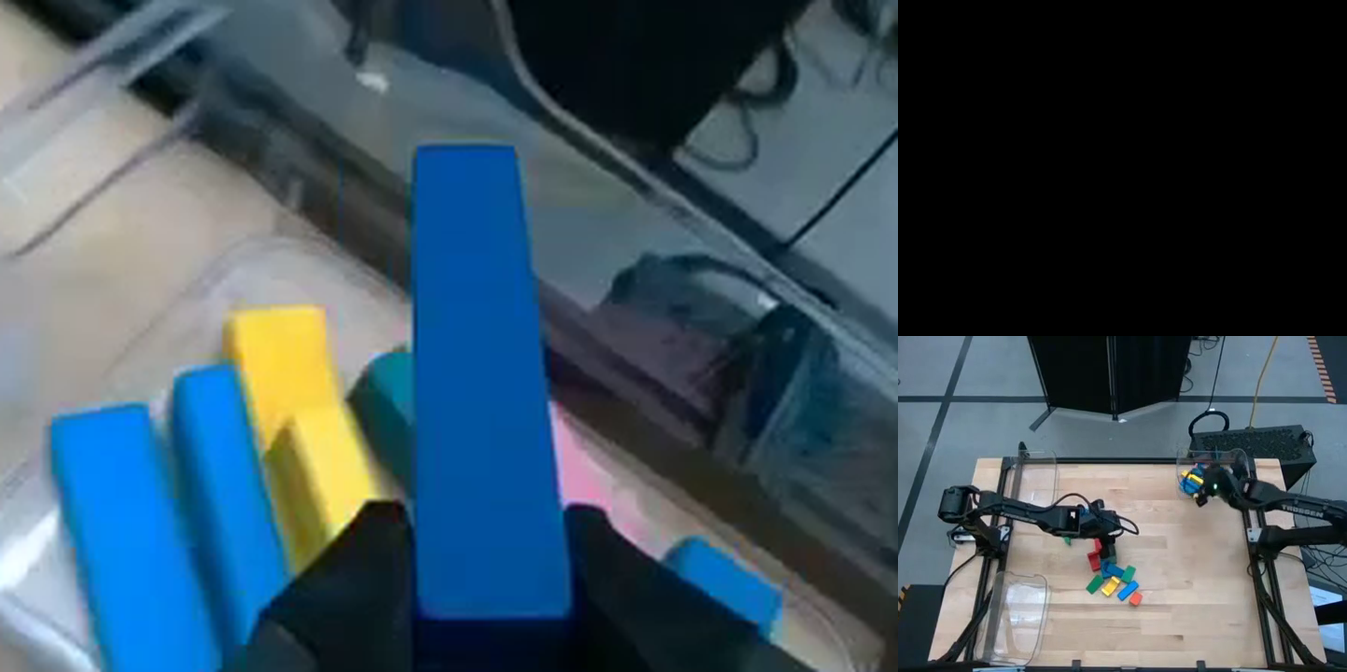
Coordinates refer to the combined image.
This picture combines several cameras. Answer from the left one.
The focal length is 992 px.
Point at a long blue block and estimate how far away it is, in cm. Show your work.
Pixel: (473, 366)
Endpoints: (414, 438), (551, 437)
Apparent span = sqrt((551 - 414)**2 + (438 - 437)**2) = 137 px
Actual span ~ 1.3 cm
Distance from the camera = focal length * actual span / apparent span = 992 * 1.3 / 137 = 9.4 cm
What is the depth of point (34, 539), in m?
0.232
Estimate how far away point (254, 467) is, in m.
0.230
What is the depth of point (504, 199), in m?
0.123
